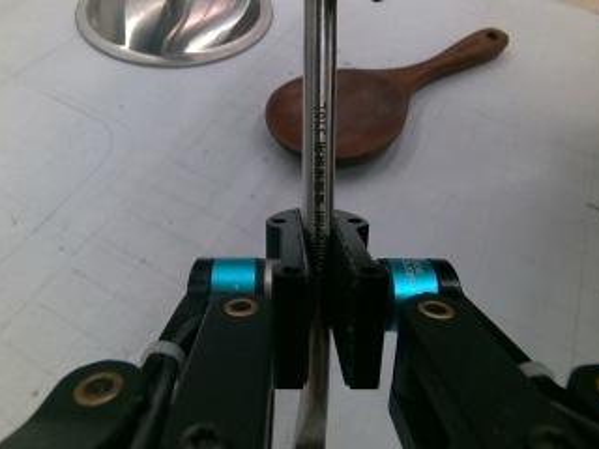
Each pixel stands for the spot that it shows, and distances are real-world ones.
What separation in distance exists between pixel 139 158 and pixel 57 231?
6.1cm

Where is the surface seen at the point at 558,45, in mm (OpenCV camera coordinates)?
(212, -147, 345)

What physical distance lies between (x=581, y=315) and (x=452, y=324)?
177mm

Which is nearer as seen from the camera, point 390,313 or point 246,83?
point 390,313

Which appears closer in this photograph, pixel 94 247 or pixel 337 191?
pixel 94 247

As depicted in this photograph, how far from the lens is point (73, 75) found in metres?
0.26

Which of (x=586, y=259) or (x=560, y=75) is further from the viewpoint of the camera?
(x=560, y=75)

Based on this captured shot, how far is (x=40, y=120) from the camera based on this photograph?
0.774 ft

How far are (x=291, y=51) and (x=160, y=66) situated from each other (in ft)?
0.32

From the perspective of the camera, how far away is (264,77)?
0.28m

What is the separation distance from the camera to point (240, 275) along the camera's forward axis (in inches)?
3.17

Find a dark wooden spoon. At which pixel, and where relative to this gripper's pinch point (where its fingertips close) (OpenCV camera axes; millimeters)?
(364, 103), offset (37, -82, 145)

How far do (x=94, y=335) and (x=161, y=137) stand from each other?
4.84 inches

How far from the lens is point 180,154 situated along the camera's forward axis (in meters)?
0.23

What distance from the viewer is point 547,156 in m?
0.27

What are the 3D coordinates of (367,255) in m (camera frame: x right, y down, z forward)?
(0.013, 0.006, 0.082)

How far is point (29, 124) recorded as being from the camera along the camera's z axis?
0.23m

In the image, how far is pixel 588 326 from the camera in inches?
7.87
